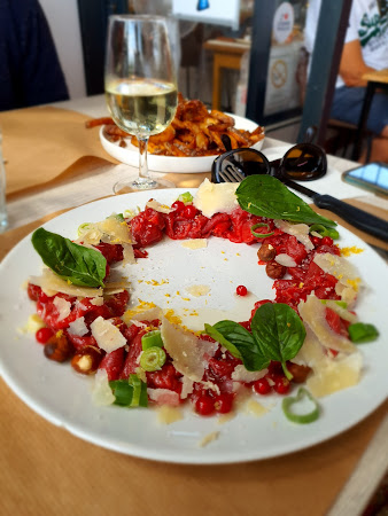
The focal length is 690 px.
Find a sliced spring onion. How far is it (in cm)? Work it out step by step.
Position in the image: (300, 416)
Edges: (284, 399), (318, 416)
Size in the image = √((318 - 284)² + (416 - 399)²) = 38 px
Physical size ≈ 2.7 cm
Distance from the camera = focal length × physical size / size in the image = 690 × 2.7 / 38 = 49.0 cm
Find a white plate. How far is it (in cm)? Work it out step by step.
Position in the image: (171, 161)
Edges: (110, 155), (262, 145)
Size in the image = √((262 - 110)² + (155 - 145)²) = 152 px
Physical size ≈ 18.4 cm
Distance from the camera = focal length × physical size / size in the image = 690 × 18.4 / 152 = 83.5 cm
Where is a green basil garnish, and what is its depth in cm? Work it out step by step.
Position in the image: (263, 336)
Edges: (206, 333), (304, 333)
Size in the image = 304 - 206 = 98 px
Physical size ≈ 7.5 cm
Distance from the camera = focal length × physical size / size in the image = 690 × 7.5 / 98 = 52.8 cm
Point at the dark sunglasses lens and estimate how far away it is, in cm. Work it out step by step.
Position in the image: (239, 165)
Edges: (212, 171), (265, 161)
Size in the image = √((265 - 212)² + (171 - 161)²) = 54 px
Physical size ≈ 6.1 cm
Distance from the camera = focal length × physical size / size in the image = 690 × 6.1 / 54 = 77.9 cm
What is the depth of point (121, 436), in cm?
47.4
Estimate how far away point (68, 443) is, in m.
0.495
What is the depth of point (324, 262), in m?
0.618
